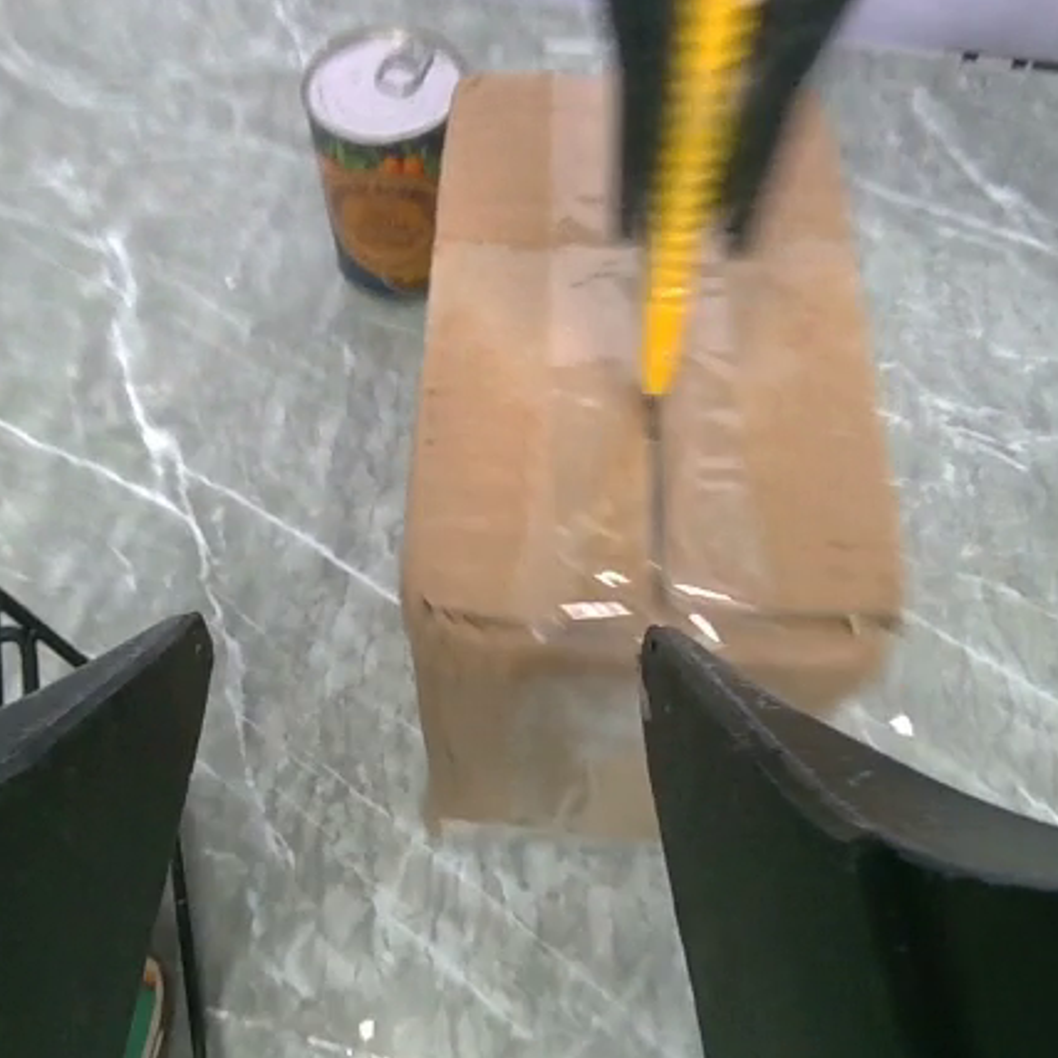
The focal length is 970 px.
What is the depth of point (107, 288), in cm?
52.3
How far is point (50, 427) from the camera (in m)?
0.483
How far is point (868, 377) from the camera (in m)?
0.214
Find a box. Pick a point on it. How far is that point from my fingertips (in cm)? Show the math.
Where the fingertips would meet: pixel (421, 647), depth ≈ 14.9 cm
Box: pixel (531, 600), depth ≈ 19.2 cm
Ahead = object depth - fingertip depth = 19.2 - 14.9 = 4.3 cm
Right of the fingertips ≈ 2.0 cm
Down from the fingertips ≈ -0.4 cm
Straight-line distance = √(ahead² + right² + down²) = √(4.3² + 2.0² + (-0.4)²) = 4.8 cm
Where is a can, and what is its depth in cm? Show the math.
Location: (377, 90)
Edges: (349, 279), (391, 27)
Span in the image = √((391 - 349)² + (279 - 27)²) = 255 px
Physical span ≈ 11.9 cm
Distance from the camera = focal length × physical span / span in the image = 970 × 11.9 / 255 = 45.3 cm
